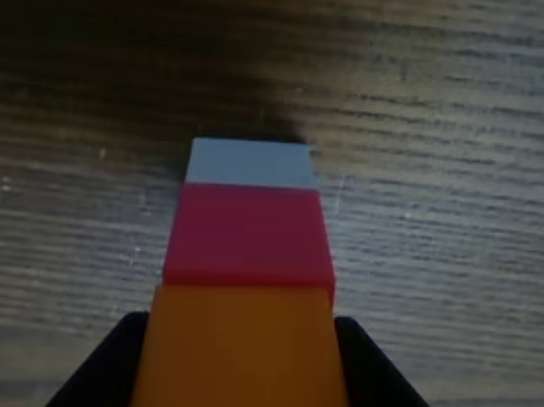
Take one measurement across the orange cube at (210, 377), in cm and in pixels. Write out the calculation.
Physical span ≈ 2.4 cm
Edge pixels: (137, 377), (341, 377)
Apparent span = 341 − 137 = 204 px
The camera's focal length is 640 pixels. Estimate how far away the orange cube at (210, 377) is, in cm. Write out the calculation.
Depth = focal length × physical span ÷ apparent span = 640 × 2.4 ÷ 204 = 7.5 cm
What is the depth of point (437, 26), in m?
0.131
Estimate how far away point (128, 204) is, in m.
0.148
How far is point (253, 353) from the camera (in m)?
0.079
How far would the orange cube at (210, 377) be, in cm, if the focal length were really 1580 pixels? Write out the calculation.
Depth = focal length × physical span ÷ apparent span = 1580 × 2.4 ÷ 204 = 18.6 cm
